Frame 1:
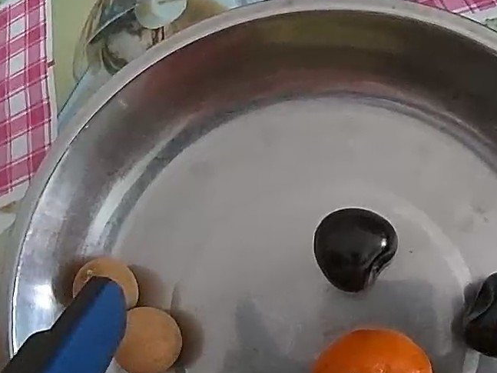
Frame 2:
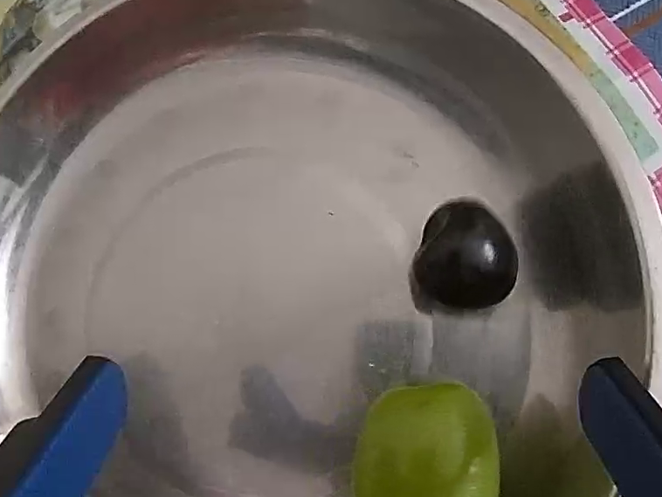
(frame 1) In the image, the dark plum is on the right.
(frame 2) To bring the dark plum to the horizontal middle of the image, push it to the left.
